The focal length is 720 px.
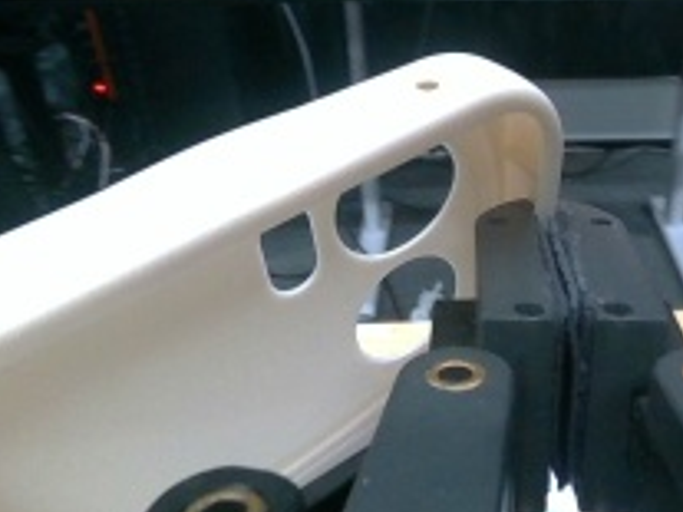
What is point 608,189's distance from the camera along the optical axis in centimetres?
190.4

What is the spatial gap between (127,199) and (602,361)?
6.1 cm

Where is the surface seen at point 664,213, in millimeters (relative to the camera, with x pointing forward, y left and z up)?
(1700, -815, 108)

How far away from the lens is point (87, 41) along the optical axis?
1998mm

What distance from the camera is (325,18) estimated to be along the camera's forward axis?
1699 mm

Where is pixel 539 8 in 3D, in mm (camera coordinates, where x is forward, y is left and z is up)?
(1634, -467, 588)

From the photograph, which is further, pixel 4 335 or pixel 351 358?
pixel 351 358

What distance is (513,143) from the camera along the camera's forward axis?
115 mm

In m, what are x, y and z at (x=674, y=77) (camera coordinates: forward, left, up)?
(1.617, -0.804, 0.434)

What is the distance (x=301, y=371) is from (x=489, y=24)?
1.683m

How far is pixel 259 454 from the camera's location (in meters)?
0.130

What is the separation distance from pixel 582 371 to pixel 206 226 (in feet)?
0.154

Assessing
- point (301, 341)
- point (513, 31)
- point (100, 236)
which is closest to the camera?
point (100, 236)

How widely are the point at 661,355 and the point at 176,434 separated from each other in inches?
2.78

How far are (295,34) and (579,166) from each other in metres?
0.897

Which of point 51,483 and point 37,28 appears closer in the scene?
point 51,483

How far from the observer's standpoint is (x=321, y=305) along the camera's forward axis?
0.432 ft

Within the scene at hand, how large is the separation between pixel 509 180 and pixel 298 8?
167.7 cm

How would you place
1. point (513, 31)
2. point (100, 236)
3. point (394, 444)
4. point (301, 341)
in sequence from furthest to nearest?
point (513, 31)
point (301, 341)
point (100, 236)
point (394, 444)

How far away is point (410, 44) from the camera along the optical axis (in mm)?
1728

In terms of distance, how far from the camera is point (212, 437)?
4.68 inches

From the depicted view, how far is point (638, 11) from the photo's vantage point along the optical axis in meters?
1.592

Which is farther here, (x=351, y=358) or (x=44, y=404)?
(x=351, y=358)
